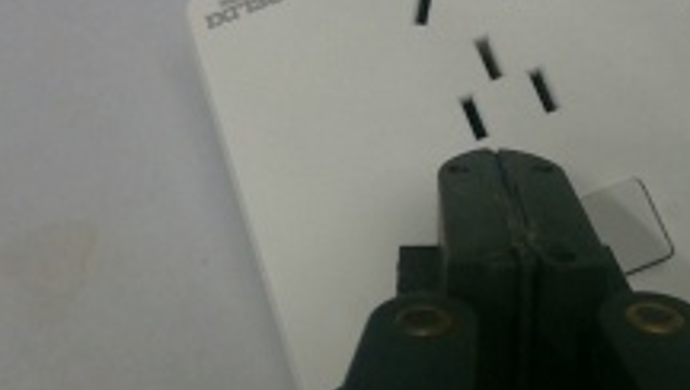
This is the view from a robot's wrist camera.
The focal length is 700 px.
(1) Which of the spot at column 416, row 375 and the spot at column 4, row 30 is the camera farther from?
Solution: The spot at column 4, row 30.
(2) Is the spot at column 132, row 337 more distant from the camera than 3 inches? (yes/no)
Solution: Yes.
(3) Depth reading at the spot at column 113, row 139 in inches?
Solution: Approx. 6.2 inches.
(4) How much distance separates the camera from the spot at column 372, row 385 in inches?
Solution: Approx. 2.5 inches.
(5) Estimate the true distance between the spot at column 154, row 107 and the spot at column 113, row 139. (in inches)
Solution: Approx. 0.4 inches.
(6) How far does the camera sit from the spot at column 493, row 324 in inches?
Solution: Approx. 3.0 inches.
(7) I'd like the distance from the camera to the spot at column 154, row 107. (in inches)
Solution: Approx. 6.2 inches.
